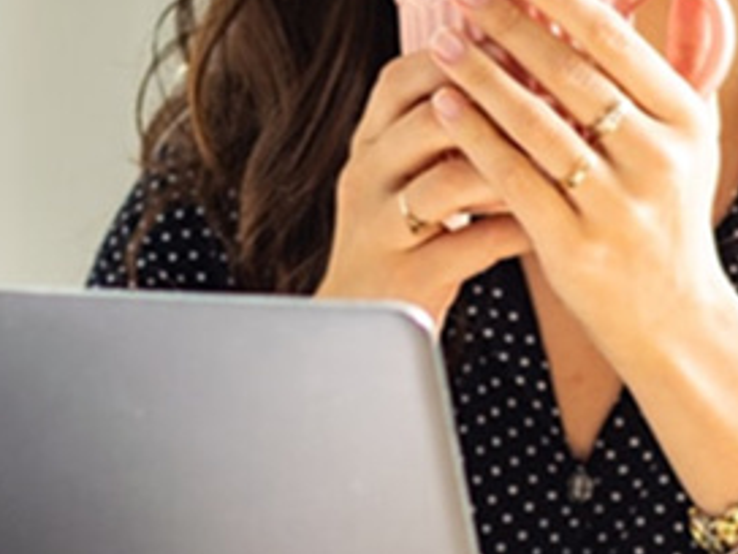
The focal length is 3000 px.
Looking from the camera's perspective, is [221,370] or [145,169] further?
[145,169]

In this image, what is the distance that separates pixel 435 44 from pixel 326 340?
364 mm

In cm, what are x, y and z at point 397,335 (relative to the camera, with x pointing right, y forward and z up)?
(1, 79, -2)

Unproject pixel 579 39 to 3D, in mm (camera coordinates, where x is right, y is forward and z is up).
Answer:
(76, 1088, 86)

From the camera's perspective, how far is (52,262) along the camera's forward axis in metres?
2.92

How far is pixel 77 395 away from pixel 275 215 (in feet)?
2.27

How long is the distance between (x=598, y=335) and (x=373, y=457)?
346mm

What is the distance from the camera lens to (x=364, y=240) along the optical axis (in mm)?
1200

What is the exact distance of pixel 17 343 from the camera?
0.82 metres

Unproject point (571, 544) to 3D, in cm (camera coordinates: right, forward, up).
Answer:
(9, 140, -12)

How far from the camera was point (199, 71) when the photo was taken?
5.14 feet

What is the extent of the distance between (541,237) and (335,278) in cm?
12

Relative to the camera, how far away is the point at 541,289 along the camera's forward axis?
4.82 ft

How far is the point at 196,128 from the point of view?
1.55 meters

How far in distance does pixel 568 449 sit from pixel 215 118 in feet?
0.92

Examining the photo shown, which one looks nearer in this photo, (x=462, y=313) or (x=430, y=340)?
(x=430, y=340)

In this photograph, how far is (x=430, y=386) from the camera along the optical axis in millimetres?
791

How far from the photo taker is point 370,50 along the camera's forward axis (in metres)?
1.54

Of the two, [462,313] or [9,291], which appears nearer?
[9,291]

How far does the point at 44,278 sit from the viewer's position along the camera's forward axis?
2.92m

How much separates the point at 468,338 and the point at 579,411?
0.22 ft
